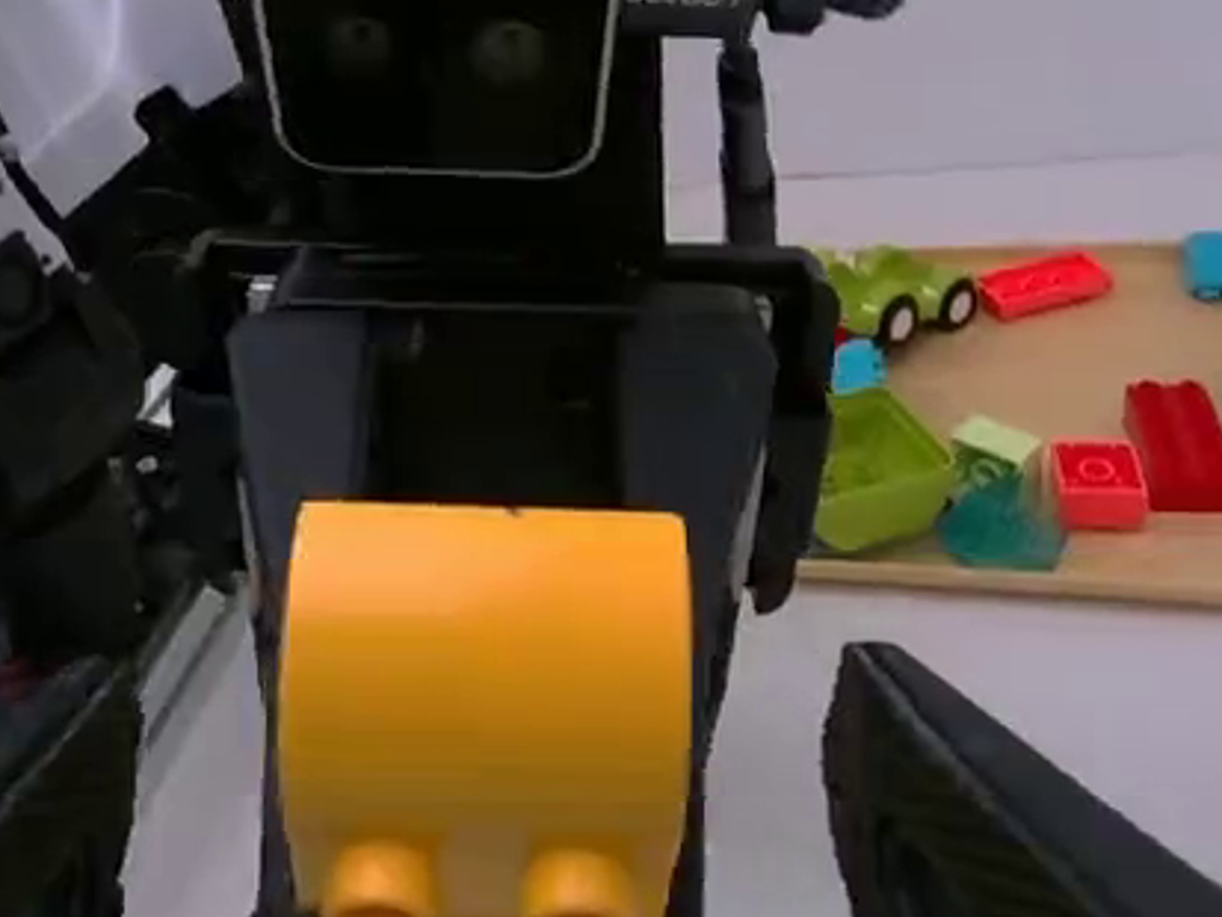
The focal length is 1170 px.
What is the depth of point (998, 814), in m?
0.07
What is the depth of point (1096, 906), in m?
0.06
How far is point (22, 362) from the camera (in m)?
0.39
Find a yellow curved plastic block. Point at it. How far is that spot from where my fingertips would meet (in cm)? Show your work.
Where the fingertips would meet: at (491, 714), depth ≈ 9.5 cm
Yellow curved plastic block: at (486, 675), depth ≈ 8.6 cm
Ahead = object depth − fingertip depth = 8.6 − 9.5 = -0.9 cm
Right of the fingertips ≈ 0.0 cm
Down from the fingertips ≈ -0.6 cm
Straight-line distance = √(ahead² + right² + down²) = √((-0.9)² + 0.0² + (-0.6)²) = 1.1 cm
